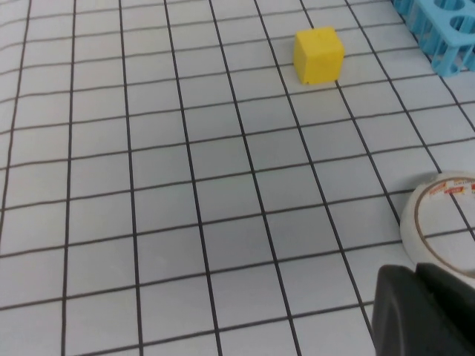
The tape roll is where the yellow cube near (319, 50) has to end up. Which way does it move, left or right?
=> Right.
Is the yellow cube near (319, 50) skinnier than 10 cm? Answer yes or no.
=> Yes.
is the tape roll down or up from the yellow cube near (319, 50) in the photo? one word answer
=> Down.
